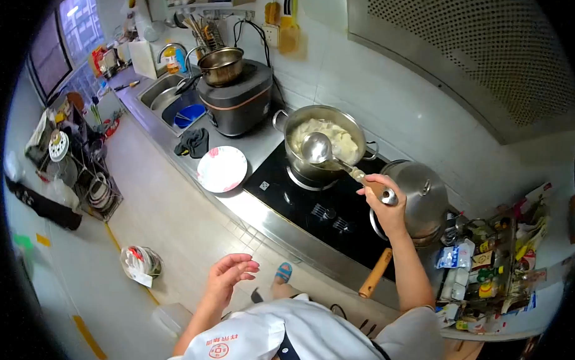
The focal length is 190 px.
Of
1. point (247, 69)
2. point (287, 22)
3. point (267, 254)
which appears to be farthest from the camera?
point (267, 254)

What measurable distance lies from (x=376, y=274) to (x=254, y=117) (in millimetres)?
777

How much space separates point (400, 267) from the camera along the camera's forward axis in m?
0.31

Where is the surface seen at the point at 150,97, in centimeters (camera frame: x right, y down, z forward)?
(-145.5, -84.3, 150.7)

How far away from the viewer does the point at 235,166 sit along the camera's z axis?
716 millimetres

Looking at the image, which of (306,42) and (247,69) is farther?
(247,69)

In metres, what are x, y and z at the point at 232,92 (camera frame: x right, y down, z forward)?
(-0.208, -0.324, 0.647)

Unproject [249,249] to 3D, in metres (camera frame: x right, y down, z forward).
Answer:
(-0.280, 0.511, 1.331)

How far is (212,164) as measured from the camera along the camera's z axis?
0.72m

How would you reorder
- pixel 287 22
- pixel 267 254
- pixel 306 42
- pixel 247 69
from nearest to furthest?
pixel 287 22
pixel 306 42
pixel 247 69
pixel 267 254

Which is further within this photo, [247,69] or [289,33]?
[247,69]

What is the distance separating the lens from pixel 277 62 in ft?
2.32

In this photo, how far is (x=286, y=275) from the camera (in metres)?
1.20

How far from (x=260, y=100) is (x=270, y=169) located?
318mm

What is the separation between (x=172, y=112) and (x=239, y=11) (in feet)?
2.49

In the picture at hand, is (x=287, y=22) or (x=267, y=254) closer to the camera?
(x=287, y=22)

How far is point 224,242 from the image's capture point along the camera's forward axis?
1.38m

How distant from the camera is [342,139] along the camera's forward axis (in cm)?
67.4

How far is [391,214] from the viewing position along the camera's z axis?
1.025 ft

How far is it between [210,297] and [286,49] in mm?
821

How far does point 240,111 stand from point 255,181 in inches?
13.05

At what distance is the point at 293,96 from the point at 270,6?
0.42 meters

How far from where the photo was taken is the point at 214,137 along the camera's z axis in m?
0.84
